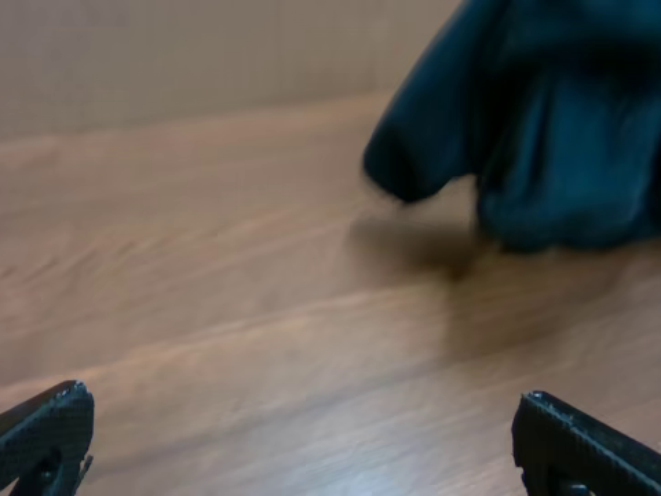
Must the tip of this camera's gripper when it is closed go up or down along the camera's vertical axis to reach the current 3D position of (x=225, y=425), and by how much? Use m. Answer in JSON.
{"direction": "down", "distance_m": 0.069}

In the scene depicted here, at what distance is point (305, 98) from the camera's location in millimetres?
642

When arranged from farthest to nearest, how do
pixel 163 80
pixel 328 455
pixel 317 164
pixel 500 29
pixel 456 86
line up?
pixel 163 80 > pixel 317 164 > pixel 456 86 > pixel 500 29 > pixel 328 455

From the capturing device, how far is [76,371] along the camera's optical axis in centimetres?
27.7

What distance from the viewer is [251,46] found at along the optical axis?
57.0cm

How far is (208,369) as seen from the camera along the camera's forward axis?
0.937 feet

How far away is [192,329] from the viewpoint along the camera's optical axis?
0.31m

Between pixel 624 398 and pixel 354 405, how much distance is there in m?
0.17

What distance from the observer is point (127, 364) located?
284mm

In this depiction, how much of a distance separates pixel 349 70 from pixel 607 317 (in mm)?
467

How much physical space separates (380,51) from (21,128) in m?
0.48

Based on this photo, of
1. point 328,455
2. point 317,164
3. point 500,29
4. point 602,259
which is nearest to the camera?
point 328,455

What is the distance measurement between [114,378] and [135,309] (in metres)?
0.06

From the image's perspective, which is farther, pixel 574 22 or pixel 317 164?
pixel 317 164

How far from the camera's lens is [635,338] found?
330mm

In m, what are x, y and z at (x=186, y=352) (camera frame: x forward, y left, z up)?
(0.295, 0.097, -0.070)

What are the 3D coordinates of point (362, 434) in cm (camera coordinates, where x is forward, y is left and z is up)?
(25.9, -1.8, -10.8)

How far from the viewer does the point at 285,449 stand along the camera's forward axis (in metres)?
0.25

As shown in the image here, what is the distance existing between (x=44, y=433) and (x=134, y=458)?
19.1cm

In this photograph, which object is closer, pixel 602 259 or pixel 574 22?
pixel 574 22

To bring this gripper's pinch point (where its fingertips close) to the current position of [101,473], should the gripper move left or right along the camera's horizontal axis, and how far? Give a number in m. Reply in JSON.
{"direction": "left", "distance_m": 0.116}

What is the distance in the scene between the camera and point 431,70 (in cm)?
28.8

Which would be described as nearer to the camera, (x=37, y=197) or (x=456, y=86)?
(x=456, y=86)

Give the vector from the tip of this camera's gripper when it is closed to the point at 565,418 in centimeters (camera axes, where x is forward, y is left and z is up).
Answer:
(-1.4, -4.8, 0.4)

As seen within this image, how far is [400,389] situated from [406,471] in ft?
0.17

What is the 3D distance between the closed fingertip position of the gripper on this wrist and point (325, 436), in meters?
0.18

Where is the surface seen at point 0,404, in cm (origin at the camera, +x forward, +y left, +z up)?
(25.5, 19.8, -9.4)
